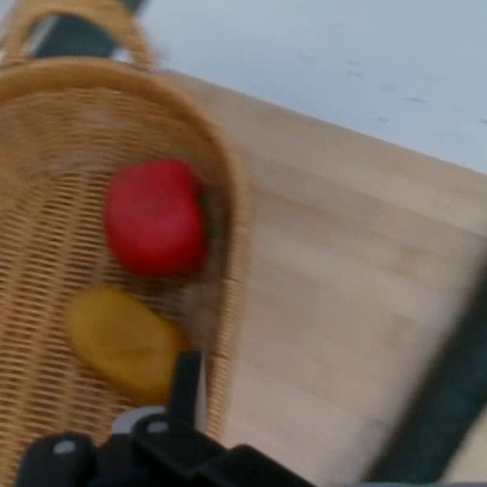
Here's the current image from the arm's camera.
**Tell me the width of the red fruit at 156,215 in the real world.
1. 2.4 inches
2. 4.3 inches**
1

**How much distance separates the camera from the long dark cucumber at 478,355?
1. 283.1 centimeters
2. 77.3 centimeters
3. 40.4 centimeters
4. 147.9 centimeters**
3

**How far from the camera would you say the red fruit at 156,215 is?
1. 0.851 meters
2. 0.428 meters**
2

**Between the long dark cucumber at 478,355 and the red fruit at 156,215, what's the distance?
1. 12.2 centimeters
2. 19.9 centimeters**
2

